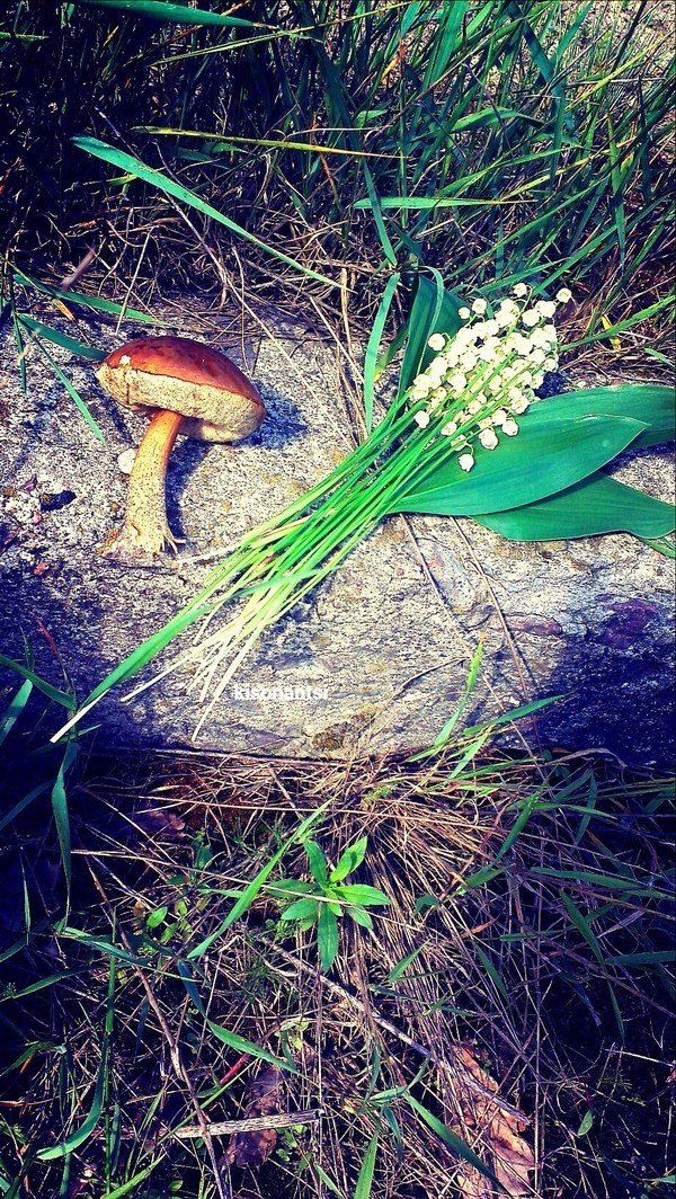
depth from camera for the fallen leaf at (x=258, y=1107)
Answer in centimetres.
29.9
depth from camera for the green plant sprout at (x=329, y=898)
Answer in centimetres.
31.4
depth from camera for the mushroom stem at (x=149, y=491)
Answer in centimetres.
31.9
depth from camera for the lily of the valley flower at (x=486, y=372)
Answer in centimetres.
32.5
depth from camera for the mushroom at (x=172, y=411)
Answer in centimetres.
31.7
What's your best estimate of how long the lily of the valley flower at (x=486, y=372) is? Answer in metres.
0.081
